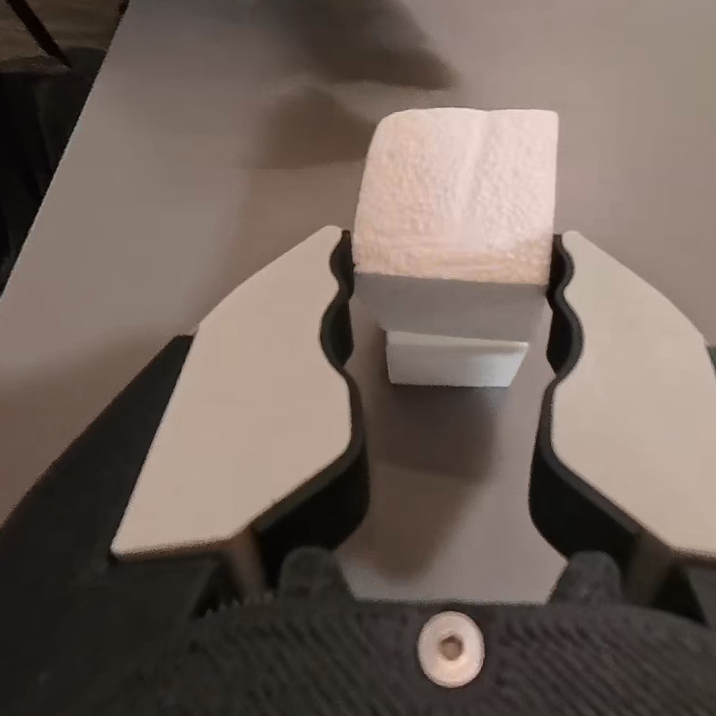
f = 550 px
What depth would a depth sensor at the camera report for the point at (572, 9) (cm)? 29.6cm.
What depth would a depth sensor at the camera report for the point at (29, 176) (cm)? 36.5cm.
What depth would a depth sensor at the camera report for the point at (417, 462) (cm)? 22.1cm.
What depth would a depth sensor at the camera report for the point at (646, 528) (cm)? 6.4cm.
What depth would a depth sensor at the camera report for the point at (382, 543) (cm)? 21.4cm.
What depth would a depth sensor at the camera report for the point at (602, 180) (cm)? 25.4cm.
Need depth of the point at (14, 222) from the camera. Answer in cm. 34.6cm.
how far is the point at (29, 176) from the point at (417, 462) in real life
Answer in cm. 30.5cm.
